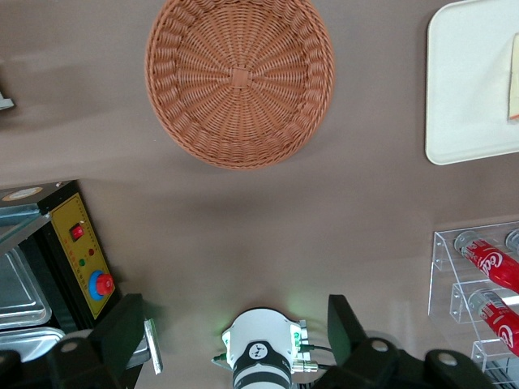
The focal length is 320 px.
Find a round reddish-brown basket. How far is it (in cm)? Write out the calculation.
Pixel: (240, 70)
Endpoints: (147, 84), (332, 84)
Span in the image = 332 - 147 = 185 px
Actual span ≈ 28.7 cm
Distance = focal length * actual span / span in the image = 320 * 28.7 / 185 = 49.6 cm
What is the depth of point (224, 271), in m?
0.691
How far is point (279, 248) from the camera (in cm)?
66.8
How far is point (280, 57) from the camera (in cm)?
50.9
